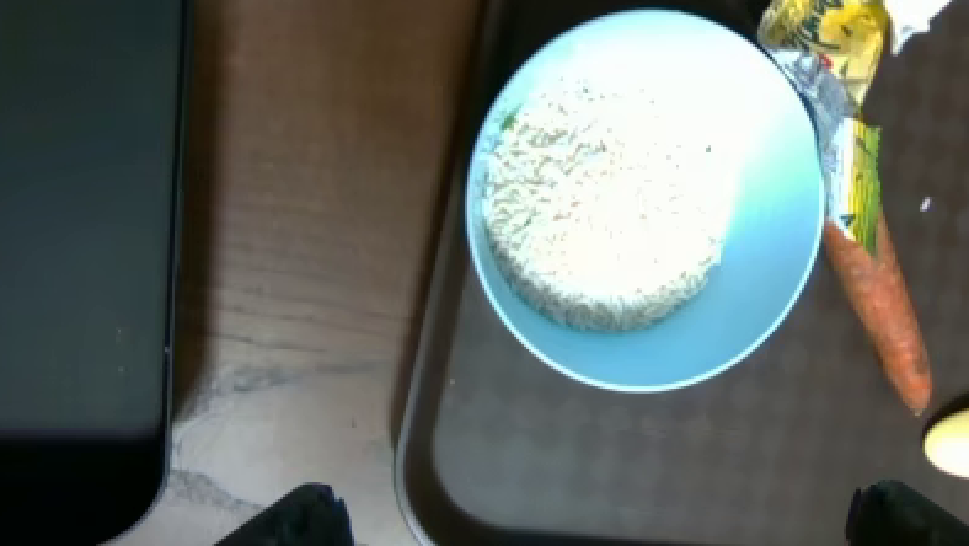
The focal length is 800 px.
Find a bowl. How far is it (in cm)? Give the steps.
Location: (667, 45)
Edges: (644, 11), (644, 389)
Apparent size = 389 - 11 = 378 px
Real size ≈ 12.1 cm
Depth = focal length × real size / apparent size = 800 × 12.1 / 378 = 25.6 cm
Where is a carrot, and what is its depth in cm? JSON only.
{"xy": [869, 269], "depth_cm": 30.3}
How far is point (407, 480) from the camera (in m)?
0.280
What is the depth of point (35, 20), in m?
0.236
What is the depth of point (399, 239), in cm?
27.6
